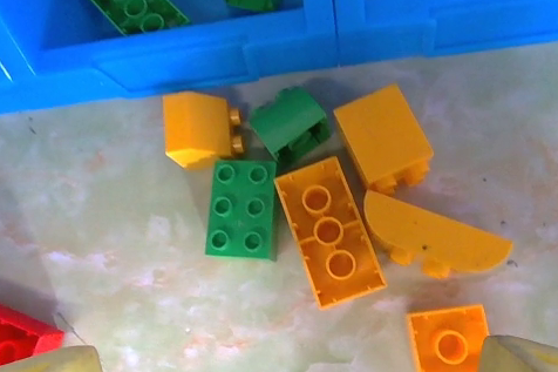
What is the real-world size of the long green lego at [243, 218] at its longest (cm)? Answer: 4.7 centimetres
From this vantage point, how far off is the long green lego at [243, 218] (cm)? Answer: 21.9 centimetres
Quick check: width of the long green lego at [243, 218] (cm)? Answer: 3.1 centimetres
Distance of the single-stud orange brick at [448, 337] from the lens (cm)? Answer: 19.5 centimetres
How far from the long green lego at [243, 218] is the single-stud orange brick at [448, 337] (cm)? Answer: 10.5 centimetres
